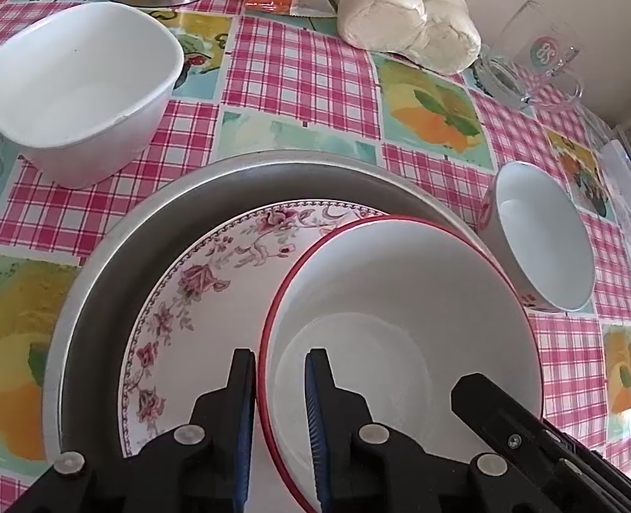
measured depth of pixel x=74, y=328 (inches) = 4.6
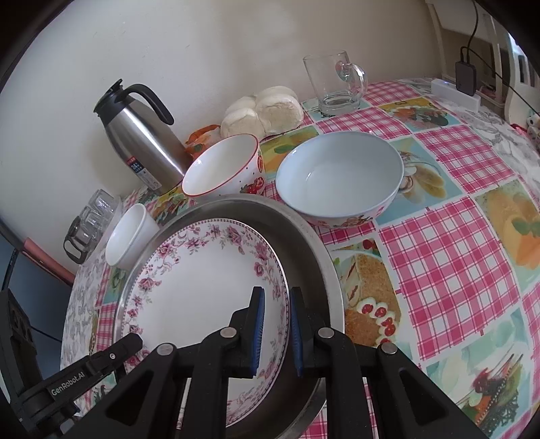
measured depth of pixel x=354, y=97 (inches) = 11.4
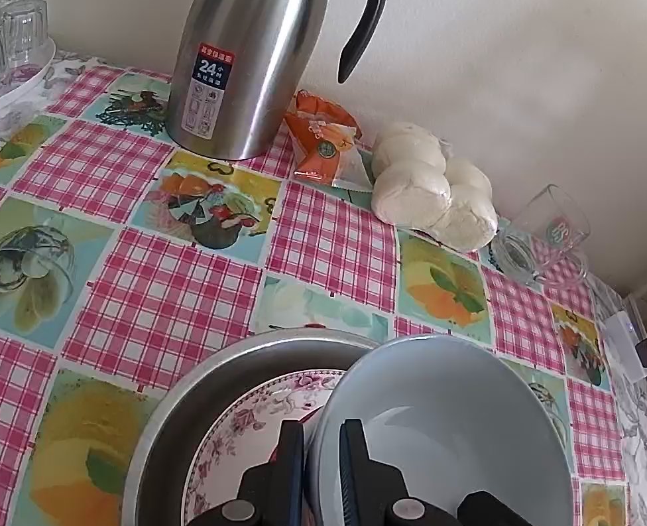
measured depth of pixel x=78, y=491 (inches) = 7.1
